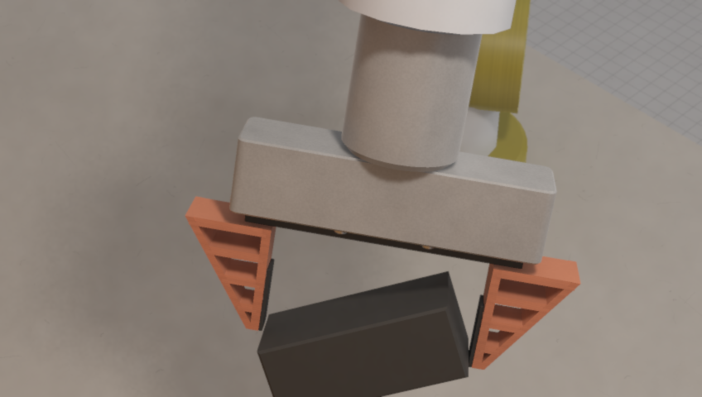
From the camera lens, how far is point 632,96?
2.463m

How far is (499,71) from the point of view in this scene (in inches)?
36.38

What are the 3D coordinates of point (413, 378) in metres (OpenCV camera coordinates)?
(0.024, 0.071, 0.525)

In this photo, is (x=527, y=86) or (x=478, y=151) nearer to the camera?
(x=478, y=151)

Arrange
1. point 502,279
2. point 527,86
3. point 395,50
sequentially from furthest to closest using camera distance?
point 527,86
point 502,279
point 395,50

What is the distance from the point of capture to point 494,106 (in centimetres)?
94.8

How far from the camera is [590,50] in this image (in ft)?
8.402

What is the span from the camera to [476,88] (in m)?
0.934

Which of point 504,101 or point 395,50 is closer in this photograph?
point 395,50

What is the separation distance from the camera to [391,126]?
486mm

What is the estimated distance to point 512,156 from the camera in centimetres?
100.8

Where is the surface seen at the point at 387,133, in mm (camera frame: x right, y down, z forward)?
(13, -24, 488)

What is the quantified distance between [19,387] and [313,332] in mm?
431

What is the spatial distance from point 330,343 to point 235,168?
79 mm

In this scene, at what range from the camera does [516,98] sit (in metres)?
0.936

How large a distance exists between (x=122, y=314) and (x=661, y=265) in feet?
1.278

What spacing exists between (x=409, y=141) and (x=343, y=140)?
0.029 metres

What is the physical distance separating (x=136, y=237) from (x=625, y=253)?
0.362 metres

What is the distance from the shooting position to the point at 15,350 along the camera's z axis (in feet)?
3.027

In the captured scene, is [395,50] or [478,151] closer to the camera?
[395,50]

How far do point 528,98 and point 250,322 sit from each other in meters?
0.618

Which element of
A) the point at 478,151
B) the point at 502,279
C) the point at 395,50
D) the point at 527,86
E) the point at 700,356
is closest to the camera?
the point at 395,50

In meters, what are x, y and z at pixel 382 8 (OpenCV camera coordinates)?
(0.011, -0.066, 0.465)
